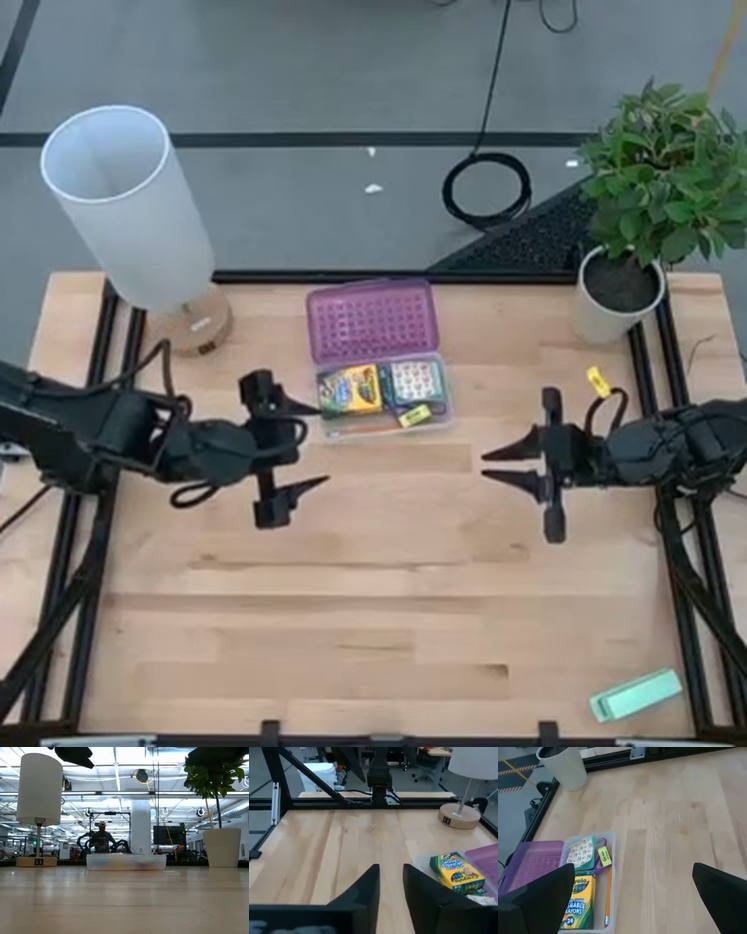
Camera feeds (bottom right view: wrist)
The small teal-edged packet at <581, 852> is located 30 cm from the end effector's fingertips.
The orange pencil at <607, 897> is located 26 cm from the end effector's fingertips.
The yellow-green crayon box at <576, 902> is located 25 cm from the end effector's fingertips.
